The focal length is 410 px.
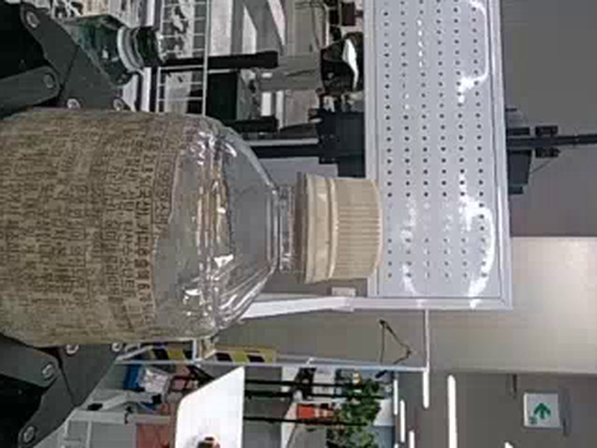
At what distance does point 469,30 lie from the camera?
569 millimetres

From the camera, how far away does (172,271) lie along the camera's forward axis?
0.090 m

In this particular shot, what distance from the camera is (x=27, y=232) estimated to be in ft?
0.280

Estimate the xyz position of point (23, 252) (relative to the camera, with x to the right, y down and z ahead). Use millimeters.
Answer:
(-58, 6, 86)

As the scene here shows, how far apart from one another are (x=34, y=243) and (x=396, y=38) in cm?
59.7

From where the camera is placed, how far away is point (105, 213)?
0.281ft

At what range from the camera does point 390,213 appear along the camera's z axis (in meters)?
0.531

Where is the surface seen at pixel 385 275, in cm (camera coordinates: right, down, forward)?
(11.1, 6.6, 51.9)

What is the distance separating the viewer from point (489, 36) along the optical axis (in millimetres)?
568

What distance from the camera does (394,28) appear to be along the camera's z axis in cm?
58.0

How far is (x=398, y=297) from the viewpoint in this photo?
1.677 feet

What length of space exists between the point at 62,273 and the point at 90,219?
13mm
